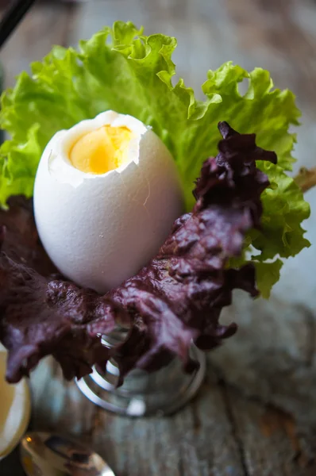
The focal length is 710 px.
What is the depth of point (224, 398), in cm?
24.8
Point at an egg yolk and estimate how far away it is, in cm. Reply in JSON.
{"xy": [102, 150], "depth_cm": 21.2}
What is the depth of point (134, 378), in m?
0.256
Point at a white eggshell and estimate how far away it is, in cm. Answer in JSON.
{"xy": [105, 206], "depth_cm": 20.4}
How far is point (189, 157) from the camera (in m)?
0.229
